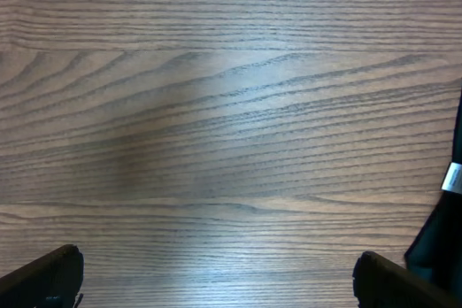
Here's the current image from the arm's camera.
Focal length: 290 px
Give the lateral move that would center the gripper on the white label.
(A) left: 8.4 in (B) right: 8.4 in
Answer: (B) right: 8.4 in
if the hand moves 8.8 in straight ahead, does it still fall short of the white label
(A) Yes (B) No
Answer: (B) No
